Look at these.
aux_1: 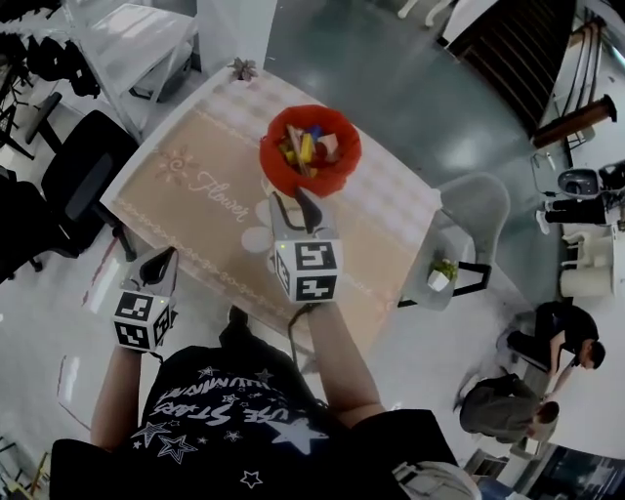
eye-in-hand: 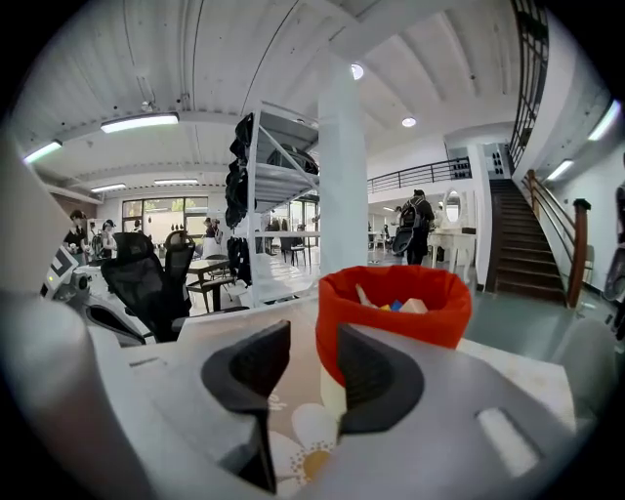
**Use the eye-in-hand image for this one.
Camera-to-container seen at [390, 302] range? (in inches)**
9.1

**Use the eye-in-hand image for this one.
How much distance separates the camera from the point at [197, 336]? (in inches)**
11.1

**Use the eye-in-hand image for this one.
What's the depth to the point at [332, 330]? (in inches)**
5.1

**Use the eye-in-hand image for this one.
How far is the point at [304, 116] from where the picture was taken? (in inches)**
33.9

